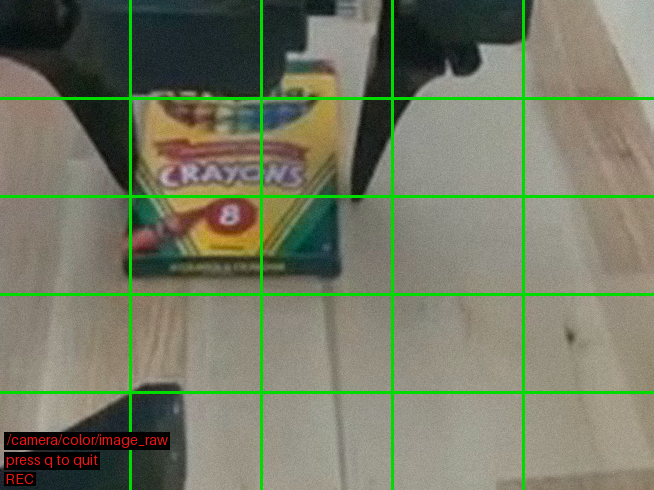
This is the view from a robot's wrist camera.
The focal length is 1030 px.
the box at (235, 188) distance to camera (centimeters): 35.9
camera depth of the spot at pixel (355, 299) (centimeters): 33.6
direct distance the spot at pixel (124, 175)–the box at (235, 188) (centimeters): 4.0
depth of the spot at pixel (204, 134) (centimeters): 37.8
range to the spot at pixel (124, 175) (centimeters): 36.6
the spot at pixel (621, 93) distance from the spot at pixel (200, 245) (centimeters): 18.4
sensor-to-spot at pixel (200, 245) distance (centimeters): 34.2
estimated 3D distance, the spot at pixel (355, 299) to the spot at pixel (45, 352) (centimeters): 9.9
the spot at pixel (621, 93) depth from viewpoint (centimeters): 40.8
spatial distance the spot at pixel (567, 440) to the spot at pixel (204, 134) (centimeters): 17.2
